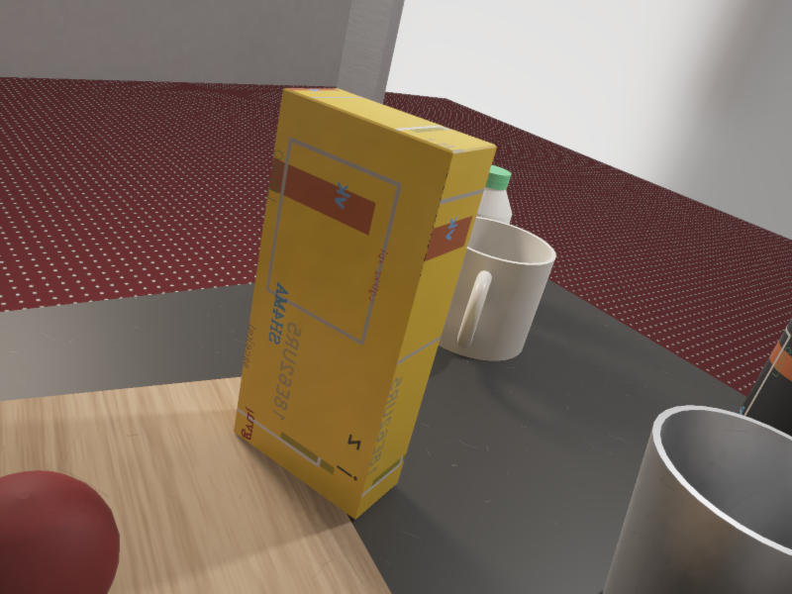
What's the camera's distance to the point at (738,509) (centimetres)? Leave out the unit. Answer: 29
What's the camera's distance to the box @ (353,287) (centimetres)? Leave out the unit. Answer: 27
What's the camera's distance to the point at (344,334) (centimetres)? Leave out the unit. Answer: 28
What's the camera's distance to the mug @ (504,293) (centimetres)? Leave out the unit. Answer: 45
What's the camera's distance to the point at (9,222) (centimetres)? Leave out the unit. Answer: 192
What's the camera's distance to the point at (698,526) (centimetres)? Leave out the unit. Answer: 23
